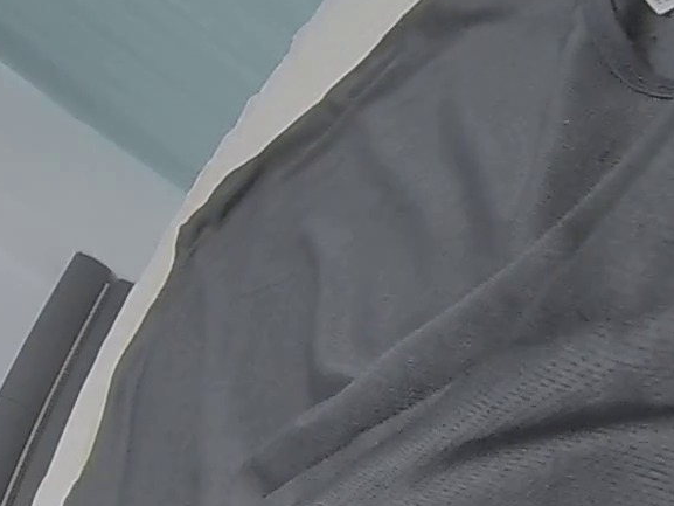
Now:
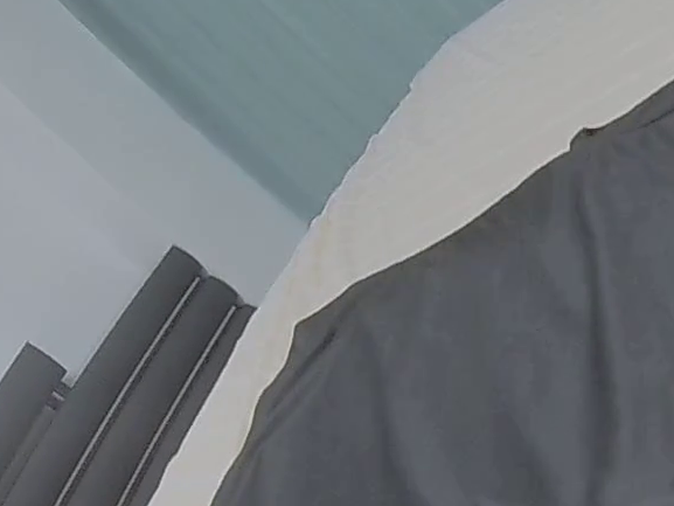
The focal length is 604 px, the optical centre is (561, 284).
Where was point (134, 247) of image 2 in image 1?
[40, 261]
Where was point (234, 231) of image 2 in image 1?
[136, 226]
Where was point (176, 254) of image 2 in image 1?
[82, 260]
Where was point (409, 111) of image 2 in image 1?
[288, 61]
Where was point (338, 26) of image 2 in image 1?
out of view
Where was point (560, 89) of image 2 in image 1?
out of view
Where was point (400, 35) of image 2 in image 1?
out of view
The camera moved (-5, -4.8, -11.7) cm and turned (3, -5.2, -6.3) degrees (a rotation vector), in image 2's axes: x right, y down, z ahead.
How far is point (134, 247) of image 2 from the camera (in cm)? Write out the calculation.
In image 1: (40, 261)
Lens distortion: too large to triangulate
Estimated depth ≈ 201.7 cm
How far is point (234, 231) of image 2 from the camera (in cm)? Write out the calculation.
In image 1: (136, 226)
Lens distortion: too large to triangulate
Estimated depth ≈ 228.4 cm
